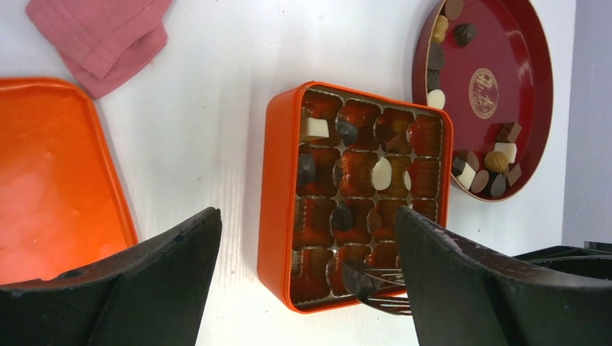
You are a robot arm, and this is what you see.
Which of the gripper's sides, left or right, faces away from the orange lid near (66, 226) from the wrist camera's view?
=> right
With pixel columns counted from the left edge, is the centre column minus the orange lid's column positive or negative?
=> positive
